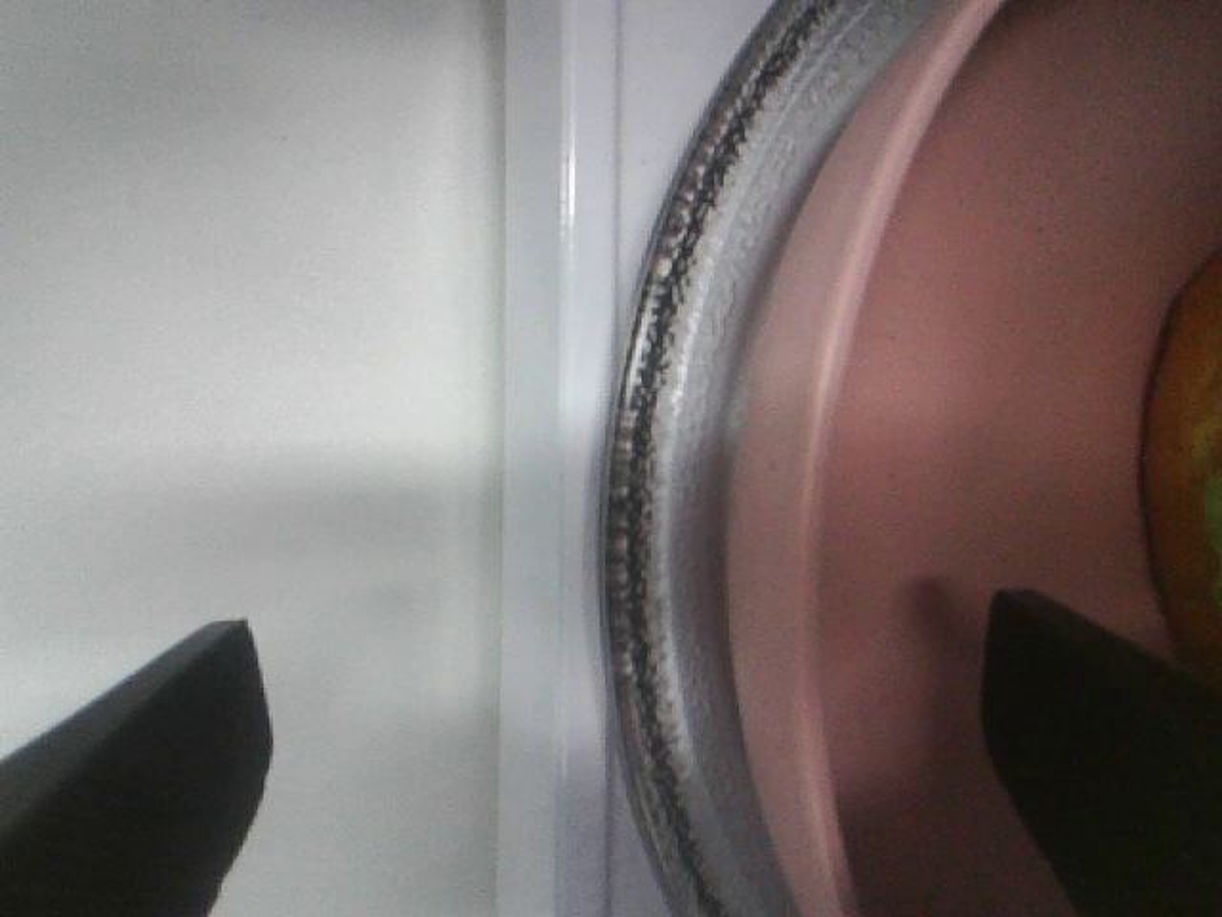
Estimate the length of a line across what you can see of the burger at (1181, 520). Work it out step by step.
True size ≈ 5.7 cm
Opposite edges: (1181, 293), (1181, 656)
Apparent size = 656 - 293 = 363 px
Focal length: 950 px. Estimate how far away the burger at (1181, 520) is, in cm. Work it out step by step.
Depth = focal length · true size / apparent size = 950 · 5.7 / 363 = 14.9 cm
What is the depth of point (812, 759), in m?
0.100
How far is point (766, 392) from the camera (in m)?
0.112
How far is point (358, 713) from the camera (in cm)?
16.8
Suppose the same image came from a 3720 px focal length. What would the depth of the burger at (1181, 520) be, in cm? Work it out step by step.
Depth = focal length · true size / apparent size = 3720 · 5.7 / 363 = 58.4 cm
